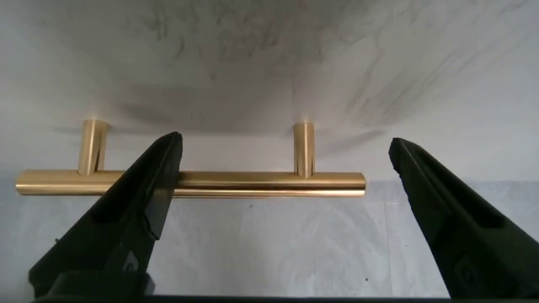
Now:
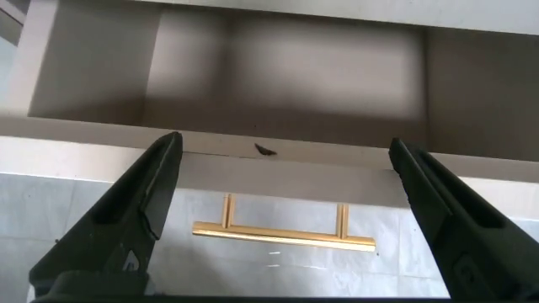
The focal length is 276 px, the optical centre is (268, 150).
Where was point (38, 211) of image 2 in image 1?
out of view
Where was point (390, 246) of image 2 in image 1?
[380, 270]
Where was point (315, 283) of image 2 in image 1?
out of view
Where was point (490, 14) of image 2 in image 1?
out of view
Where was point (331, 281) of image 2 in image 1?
out of view
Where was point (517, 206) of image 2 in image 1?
out of view
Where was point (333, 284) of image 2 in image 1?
out of view
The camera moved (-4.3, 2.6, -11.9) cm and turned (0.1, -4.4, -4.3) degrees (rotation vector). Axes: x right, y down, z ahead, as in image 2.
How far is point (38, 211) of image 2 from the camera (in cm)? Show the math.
In image 1: out of view, so can't triangulate
Depth ≈ 65.0 cm
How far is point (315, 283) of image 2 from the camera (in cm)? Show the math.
In image 1: out of view, so can't triangulate
Depth ≈ 59.7 cm
